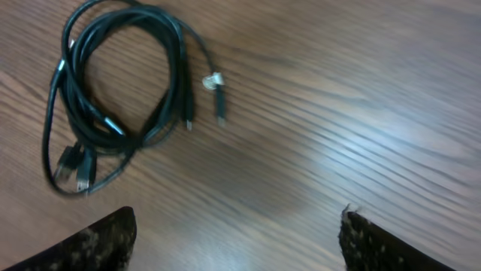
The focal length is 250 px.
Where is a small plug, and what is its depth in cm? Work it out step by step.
Position in the image: (87, 168)
Edge pixels: (78, 169), (96, 170)
Apparent span = sqrt((96 - 78)**2 + (170 - 169)**2) = 18 px
Actual span ~ 1.6 cm
Distance from the camera = focal length * actual span / apparent span = 250 * 1.6 / 18 = 22.2 cm
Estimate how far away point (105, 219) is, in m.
0.079
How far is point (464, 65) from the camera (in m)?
0.179
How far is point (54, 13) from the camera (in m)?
0.227
